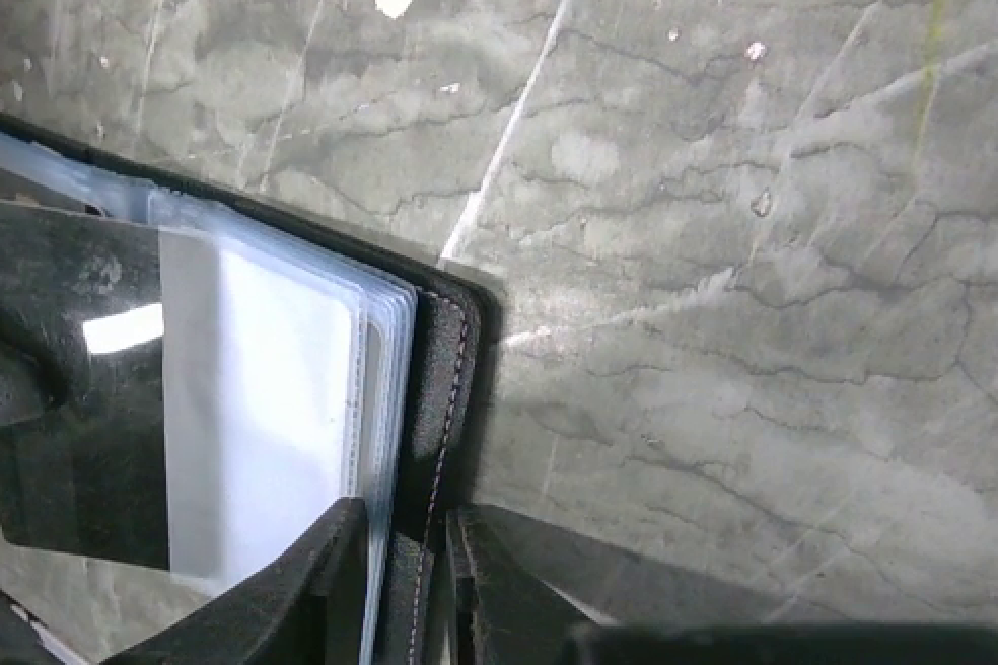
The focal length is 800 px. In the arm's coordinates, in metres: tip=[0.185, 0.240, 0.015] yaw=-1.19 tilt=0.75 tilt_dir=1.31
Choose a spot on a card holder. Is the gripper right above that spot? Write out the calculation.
Card holder: pixel (447, 370)
Spot straight below the gripper: (420, 510)
Offset right in the image: about 0.004 m
Offset up in the image: about 0.030 m
Image right, in the arm's axes = (cos(yaw), sin(yaw)) = (cos(-1.19), sin(-1.19)) = (0.372, -0.928)
Image up, in the arm's axes = (-sin(yaw), cos(yaw)) = (0.928, 0.372)
Move = offset right * image right + offset up * image up = 0.004 * (0.372, -0.928) + 0.030 * (0.928, 0.372) = (0.029, 0.007) m
New position = tip + move = (0.185, 0.240) + (0.029, 0.007) = (0.214, 0.247) m
Length of the move = sqrt(0.029^2 + 0.007^2) = 0.030 m
Lined up (within 0.02 m)? 0.030 >= 0.02, so no
